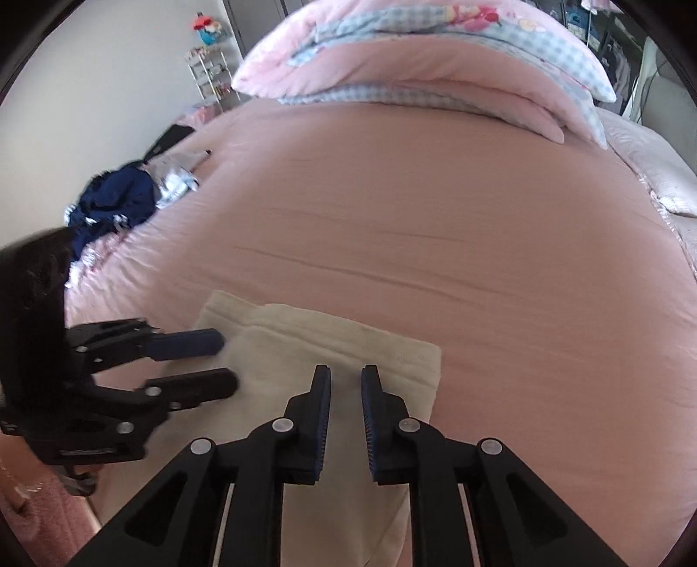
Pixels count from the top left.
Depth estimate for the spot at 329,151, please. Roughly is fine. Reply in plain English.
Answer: The spot at 329,151 sits 38 centimetres from the camera.
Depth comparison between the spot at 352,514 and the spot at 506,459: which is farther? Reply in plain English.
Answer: Comparing the spot at 352,514 with the spot at 506,459, the object at greater depth is the spot at 352,514.
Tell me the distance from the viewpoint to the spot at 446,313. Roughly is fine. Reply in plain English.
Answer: The spot at 446,313 lies at roughly 18 centimetres from the camera.
